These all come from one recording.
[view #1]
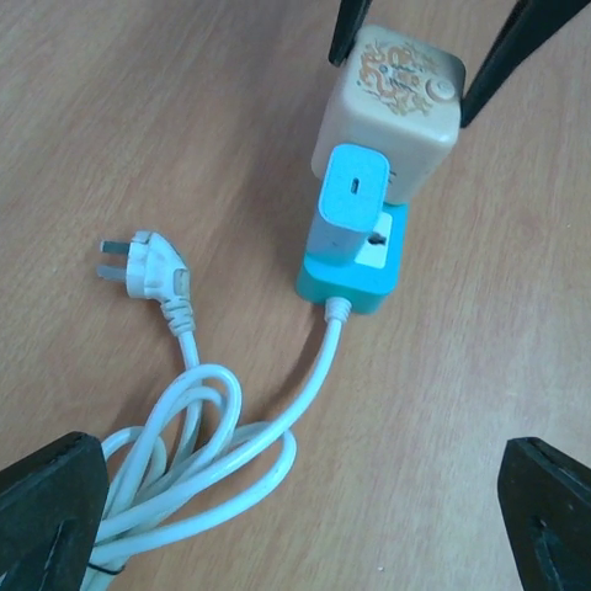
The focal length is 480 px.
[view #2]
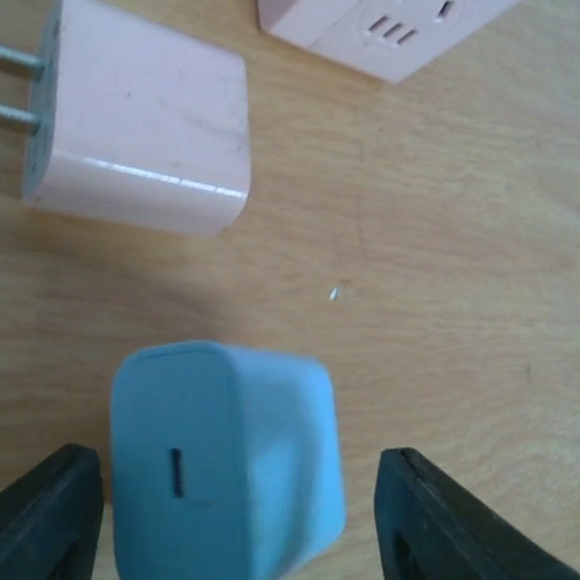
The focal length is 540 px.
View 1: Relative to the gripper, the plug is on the right.
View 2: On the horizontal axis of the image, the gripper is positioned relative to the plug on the right.
